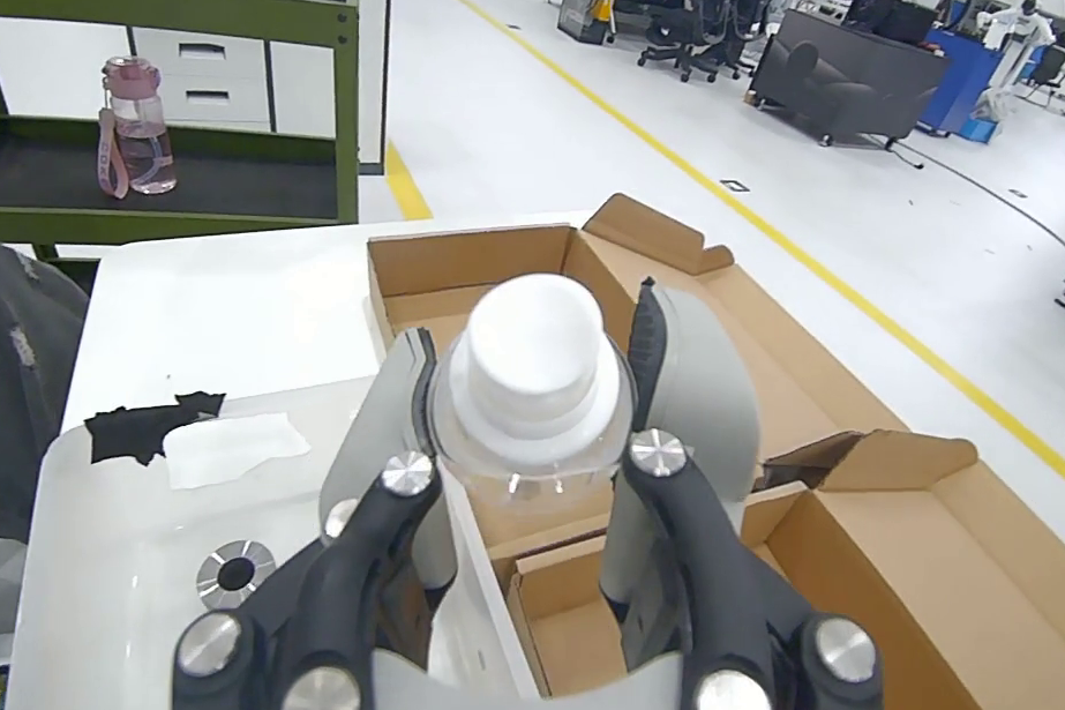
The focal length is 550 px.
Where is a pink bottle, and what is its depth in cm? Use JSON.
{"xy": [137, 162], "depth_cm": 91.6}
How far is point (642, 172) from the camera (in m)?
2.467
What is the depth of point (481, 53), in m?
3.434
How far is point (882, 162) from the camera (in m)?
3.409
